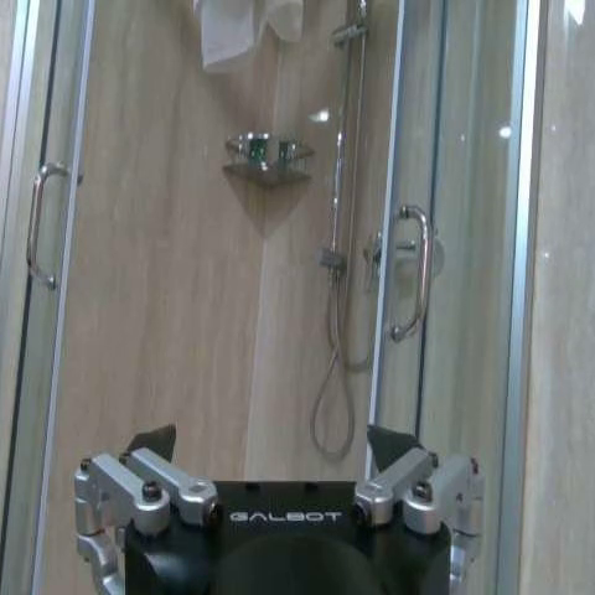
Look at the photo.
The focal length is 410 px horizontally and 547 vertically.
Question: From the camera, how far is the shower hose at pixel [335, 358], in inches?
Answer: 47.8 inches

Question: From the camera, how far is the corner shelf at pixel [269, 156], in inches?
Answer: 55.2 inches

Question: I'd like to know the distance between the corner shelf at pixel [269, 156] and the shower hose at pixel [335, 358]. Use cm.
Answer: 57.0 centimetres

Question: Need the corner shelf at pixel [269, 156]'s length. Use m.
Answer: 0.274 metres

